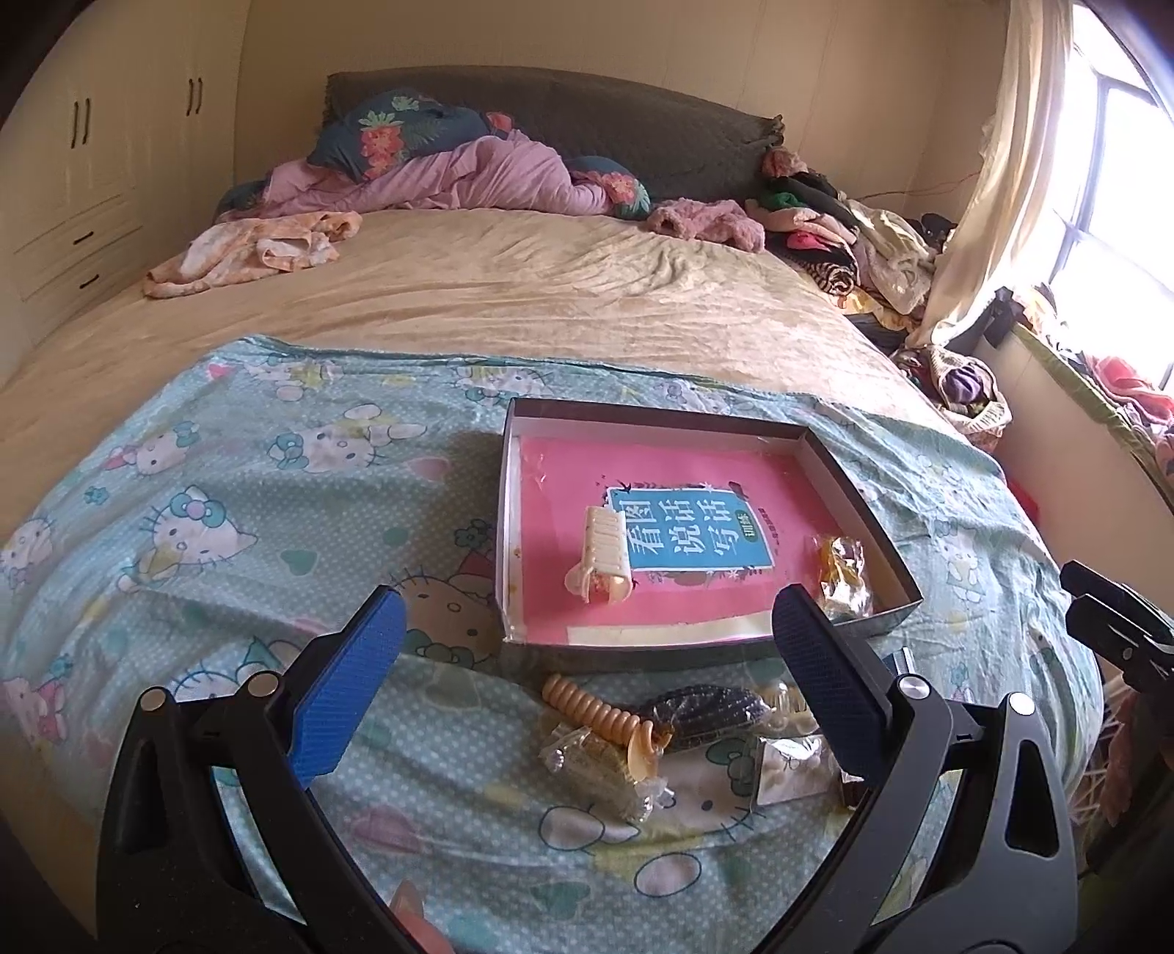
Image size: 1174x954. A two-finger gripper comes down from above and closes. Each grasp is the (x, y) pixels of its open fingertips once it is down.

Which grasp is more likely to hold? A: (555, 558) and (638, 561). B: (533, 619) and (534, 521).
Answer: A

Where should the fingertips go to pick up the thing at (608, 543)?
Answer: [[558, 568], [635, 564]]

